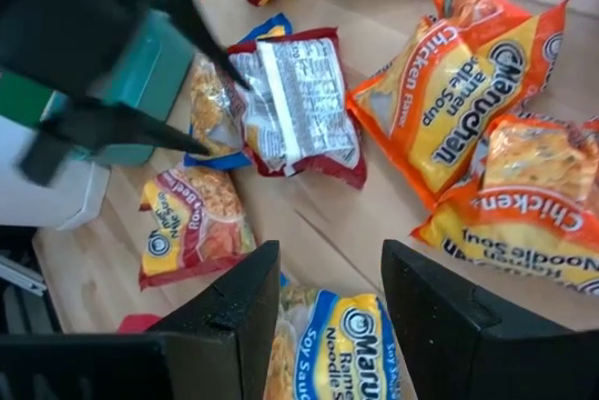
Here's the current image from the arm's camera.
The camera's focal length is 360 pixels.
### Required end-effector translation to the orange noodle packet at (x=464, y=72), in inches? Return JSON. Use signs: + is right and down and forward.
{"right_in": 3.4, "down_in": -2.0, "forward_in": 5.3}

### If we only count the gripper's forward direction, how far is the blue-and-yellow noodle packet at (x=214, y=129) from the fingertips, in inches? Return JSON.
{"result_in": 9.7}

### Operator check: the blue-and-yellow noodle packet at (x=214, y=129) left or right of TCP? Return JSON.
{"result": "left"}

